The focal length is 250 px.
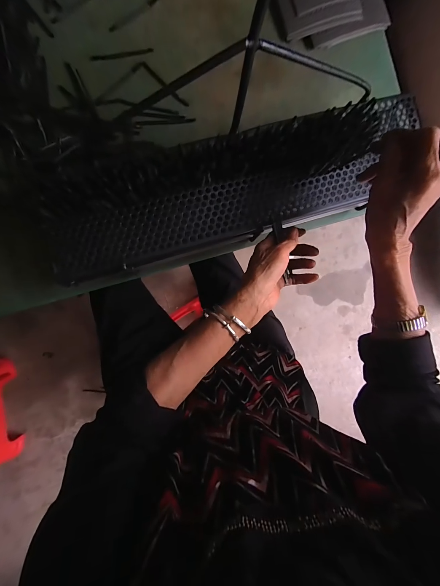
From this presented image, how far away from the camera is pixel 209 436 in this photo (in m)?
0.290

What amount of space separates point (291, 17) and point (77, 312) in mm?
1083

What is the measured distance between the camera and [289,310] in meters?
1.070

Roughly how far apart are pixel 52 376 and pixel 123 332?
759 mm

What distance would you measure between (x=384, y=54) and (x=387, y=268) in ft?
1.667

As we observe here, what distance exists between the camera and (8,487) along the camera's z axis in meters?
1.044

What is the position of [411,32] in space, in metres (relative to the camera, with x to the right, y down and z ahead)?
(0.853, -1.161, 1.107)

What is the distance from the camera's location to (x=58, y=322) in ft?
3.275

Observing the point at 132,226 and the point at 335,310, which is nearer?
the point at 132,226

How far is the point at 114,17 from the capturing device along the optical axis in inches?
16.89

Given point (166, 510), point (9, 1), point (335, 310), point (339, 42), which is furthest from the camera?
point (335, 310)

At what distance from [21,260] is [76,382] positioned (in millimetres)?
800

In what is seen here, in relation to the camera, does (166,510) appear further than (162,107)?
No

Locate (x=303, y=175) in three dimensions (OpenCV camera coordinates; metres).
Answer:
(0.129, -0.180, 0.382)

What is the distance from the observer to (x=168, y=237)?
0.362 metres

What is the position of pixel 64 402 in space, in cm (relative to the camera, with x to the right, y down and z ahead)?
(-64.7, 45.6, 103.3)

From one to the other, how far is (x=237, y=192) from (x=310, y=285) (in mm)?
830

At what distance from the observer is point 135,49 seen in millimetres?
437

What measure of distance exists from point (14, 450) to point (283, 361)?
3.773 feet

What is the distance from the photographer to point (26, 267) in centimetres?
42.0

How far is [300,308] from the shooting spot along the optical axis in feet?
3.554

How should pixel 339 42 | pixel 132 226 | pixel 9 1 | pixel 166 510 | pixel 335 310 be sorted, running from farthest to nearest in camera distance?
pixel 335 310 → pixel 339 42 → pixel 9 1 → pixel 132 226 → pixel 166 510
